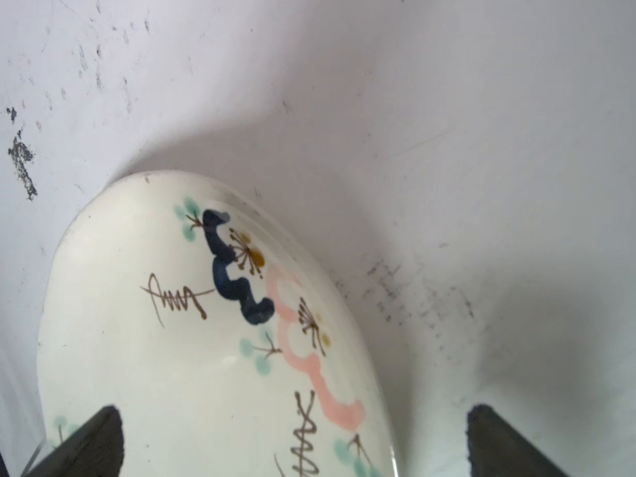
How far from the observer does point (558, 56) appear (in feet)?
0.322

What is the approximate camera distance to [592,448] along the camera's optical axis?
0.102 metres

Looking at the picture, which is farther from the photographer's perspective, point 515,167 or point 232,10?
point 232,10

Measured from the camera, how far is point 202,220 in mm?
137

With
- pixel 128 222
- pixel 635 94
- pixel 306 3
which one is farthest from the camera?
pixel 128 222

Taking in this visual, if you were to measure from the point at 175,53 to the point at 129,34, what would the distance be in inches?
1.47

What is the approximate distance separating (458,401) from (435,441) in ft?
0.050

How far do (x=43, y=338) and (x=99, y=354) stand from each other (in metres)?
0.034

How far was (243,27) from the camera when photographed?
140 mm

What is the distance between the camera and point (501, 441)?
0.081m

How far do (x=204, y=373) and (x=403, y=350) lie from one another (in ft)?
0.283

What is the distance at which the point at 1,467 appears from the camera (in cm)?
21.1

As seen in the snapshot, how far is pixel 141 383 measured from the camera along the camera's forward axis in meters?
0.171

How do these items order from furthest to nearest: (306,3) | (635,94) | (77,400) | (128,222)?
(77,400), (128,222), (306,3), (635,94)

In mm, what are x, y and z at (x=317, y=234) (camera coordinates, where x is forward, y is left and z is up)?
(131, 1, 2)

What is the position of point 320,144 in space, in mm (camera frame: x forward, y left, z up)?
(129, 0, 33)

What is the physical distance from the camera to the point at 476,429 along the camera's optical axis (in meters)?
0.092

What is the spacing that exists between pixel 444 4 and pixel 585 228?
0.074 m

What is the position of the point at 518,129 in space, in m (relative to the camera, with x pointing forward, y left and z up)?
(0.104, -0.057, 0.030)

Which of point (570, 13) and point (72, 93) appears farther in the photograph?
point (72, 93)

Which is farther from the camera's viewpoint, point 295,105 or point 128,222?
point 128,222

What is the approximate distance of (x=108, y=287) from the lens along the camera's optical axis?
0.172m

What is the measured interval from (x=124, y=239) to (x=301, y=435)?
4.45 inches
